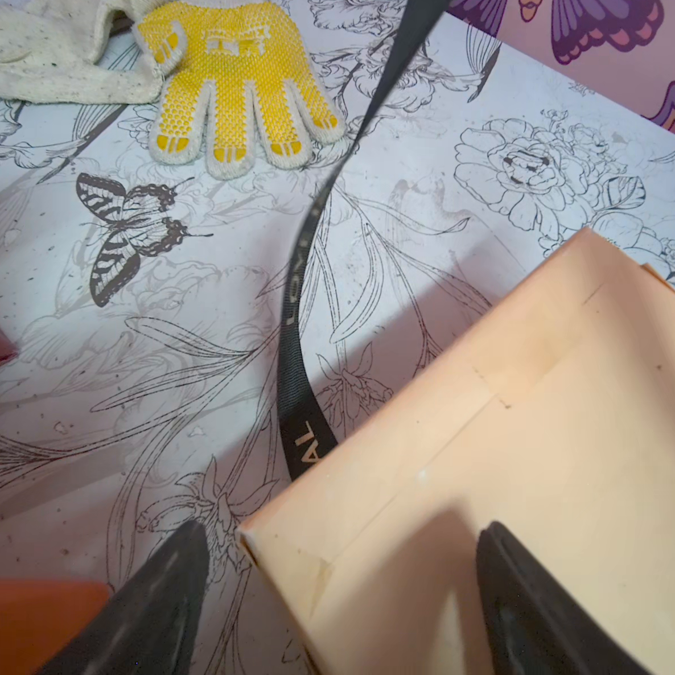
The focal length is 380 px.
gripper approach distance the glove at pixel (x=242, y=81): 10.0 inches
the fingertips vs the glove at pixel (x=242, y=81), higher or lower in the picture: lower
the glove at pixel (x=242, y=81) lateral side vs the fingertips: left
